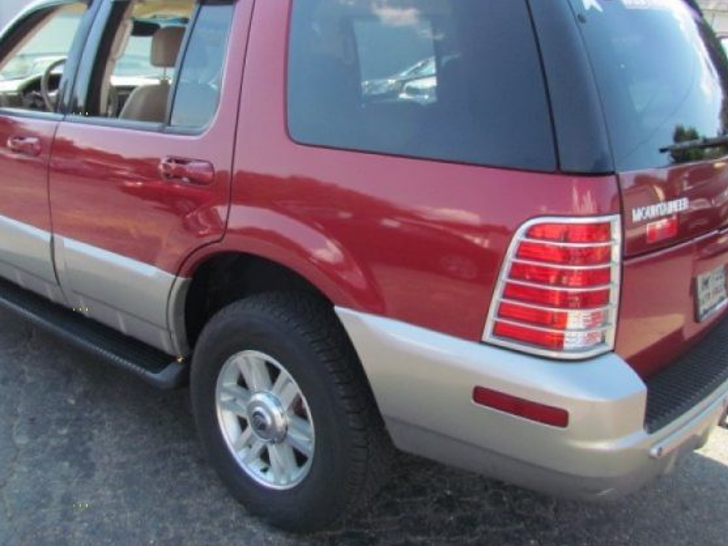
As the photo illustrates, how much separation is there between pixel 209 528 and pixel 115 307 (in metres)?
1.02

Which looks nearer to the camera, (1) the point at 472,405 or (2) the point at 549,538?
(1) the point at 472,405

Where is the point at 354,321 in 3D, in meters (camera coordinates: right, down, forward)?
(-0.03, 0.15, 2.12)

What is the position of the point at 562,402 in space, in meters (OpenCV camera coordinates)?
(0.51, 0.33, 1.82)

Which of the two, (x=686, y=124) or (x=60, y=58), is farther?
(x=60, y=58)

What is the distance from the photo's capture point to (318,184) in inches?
84.7

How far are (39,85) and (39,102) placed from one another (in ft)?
1.88

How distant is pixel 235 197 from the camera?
7.73 ft

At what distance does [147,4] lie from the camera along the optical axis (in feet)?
9.74

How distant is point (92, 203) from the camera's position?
289 centimetres

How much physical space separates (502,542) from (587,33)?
5.83 feet

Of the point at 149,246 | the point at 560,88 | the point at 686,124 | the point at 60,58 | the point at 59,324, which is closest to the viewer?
the point at 560,88

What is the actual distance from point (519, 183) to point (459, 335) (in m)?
0.45

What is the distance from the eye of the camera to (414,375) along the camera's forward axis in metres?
2.03

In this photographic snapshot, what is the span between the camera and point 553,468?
6.31 ft

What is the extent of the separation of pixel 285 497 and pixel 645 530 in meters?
1.34

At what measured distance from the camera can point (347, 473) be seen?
228 centimetres

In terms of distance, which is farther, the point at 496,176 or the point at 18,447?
the point at 18,447

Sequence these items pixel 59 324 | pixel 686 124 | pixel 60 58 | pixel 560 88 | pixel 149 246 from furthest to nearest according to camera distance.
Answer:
1. pixel 60 58
2. pixel 59 324
3. pixel 149 246
4. pixel 686 124
5. pixel 560 88

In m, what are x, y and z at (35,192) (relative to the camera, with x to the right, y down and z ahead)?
(-1.55, -0.38, 3.19)

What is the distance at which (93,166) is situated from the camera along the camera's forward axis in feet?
9.36

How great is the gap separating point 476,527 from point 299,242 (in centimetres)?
130

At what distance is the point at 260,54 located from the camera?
2366 mm
